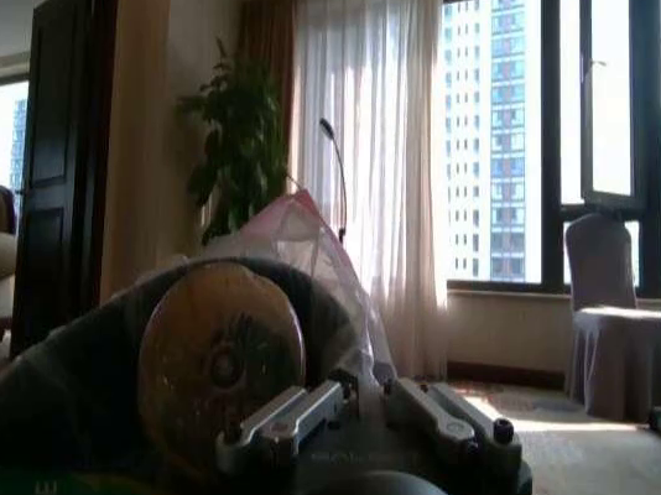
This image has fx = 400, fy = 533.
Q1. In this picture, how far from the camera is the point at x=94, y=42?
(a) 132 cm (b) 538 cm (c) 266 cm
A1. (c) 266 cm

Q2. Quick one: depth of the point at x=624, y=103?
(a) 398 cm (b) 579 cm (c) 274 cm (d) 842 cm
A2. (c) 274 cm

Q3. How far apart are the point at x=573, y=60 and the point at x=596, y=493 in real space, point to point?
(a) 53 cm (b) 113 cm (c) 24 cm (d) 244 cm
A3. (d) 244 cm

